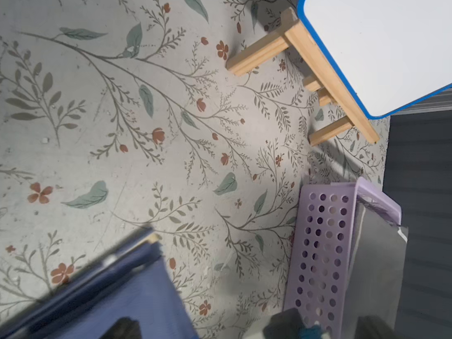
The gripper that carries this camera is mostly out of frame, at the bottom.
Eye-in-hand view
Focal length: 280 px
**How far must the arm move sideways so the gripper is aligned with the shallow pale lilac basket located at (325, 209), in m?**
Around 0.107 metres right.

